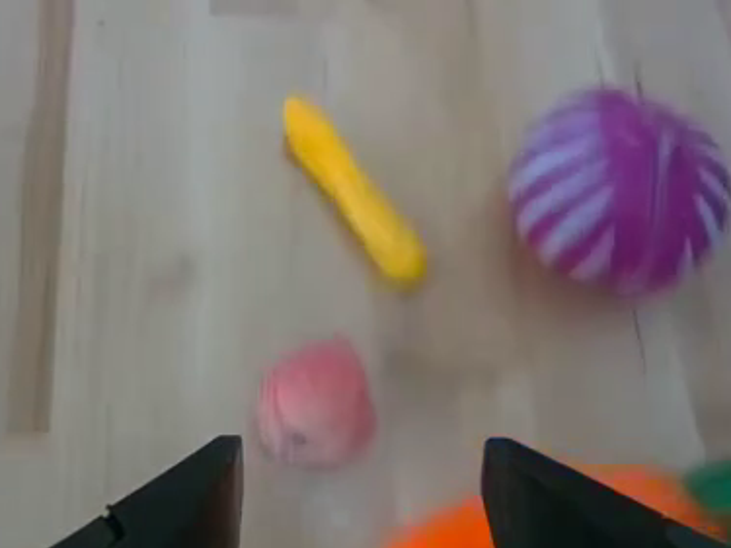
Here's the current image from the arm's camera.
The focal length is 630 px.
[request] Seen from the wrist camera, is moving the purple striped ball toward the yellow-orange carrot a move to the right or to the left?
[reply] left
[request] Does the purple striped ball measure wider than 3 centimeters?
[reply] yes
